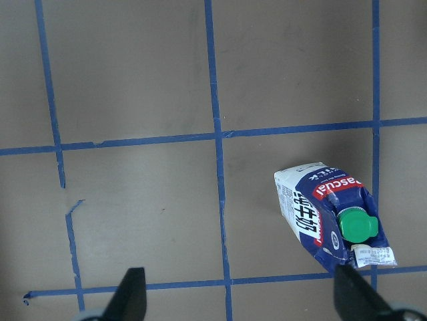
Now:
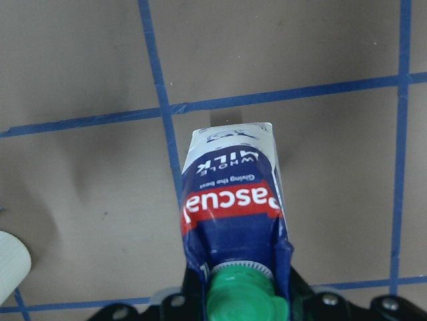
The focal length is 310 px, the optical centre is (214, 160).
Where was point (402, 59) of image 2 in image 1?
[375, 111]
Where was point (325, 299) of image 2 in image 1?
on the gripper
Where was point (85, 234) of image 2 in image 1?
[146, 225]
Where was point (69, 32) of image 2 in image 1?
[159, 79]
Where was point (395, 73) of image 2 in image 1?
[371, 119]
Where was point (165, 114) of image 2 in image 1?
[218, 138]
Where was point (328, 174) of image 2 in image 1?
hidden
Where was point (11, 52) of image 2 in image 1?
[116, 89]
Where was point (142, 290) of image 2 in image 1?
[183, 274]
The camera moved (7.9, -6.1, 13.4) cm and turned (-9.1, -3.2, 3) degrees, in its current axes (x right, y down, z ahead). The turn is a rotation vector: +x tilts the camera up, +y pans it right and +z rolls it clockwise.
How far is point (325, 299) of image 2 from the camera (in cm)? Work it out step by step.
In image 1: it moves with the camera, so can't triangulate
Estimated depth ≈ 11.1 cm
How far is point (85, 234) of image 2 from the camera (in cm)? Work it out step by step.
In image 1: (146, 225)
Lens distortion: small
With the camera's turn undone = (146, 225) rotated by (9.1, 3.2, -3) degrees = (167, 177)
Shift in x = 167 − 85 = 82 px
Pixels from centre = 167 − 214 = -47 px
Depth = (focal length × move right − pixels from centre × move ahead) / shift = (310 × 7.9 − (-47) × 13.4) / 82 = (2449 − (-629.8)) / 82 = 3078.8 / 82 = 37.5 cm
